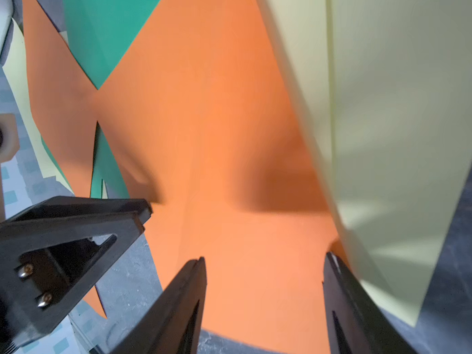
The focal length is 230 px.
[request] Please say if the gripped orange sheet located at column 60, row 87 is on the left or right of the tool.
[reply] left
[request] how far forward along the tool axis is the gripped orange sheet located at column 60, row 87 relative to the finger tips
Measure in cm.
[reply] 19.1
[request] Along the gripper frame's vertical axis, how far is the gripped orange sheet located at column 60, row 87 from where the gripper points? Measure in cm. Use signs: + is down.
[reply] -3.1
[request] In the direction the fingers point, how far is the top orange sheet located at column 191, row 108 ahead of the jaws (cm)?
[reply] 6.2
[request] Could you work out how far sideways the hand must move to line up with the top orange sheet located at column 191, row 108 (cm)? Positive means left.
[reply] +4.0
